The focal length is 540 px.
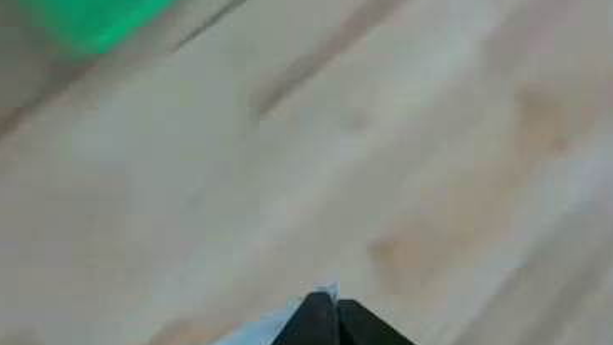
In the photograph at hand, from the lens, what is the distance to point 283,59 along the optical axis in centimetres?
25.0

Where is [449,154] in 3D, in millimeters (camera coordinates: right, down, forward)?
(79, -9, 304)

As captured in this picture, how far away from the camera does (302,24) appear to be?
9.97 inches

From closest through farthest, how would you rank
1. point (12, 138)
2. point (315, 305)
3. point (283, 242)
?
point (315, 305), point (12, 138), point (283, 242)

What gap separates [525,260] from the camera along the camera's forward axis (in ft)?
1.124

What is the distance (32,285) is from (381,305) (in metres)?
0.171

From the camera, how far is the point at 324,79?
0.261 metres

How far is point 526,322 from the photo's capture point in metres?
0.348

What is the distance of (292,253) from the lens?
0.843 ft

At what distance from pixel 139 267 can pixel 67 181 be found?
0.147ft

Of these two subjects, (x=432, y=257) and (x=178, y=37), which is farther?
(x=432, y=257)

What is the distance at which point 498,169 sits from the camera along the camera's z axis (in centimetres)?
32.5

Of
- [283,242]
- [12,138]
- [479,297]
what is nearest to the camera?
[12,138]

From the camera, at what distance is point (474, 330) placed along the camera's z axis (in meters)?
0.324

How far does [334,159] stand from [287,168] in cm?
2.6

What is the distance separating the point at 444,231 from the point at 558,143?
4.24 inches

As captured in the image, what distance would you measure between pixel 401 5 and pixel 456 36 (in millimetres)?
40

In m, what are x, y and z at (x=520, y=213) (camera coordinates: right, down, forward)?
(0.132, 0.026, 0.338)

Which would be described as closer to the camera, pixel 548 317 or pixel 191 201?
pixel 191 201

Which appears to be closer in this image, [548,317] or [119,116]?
[119,116]

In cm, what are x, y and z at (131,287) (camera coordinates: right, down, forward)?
(-7.2, 4.8, 21.9)

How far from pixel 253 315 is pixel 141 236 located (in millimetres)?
65

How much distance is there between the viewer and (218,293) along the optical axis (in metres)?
0.239
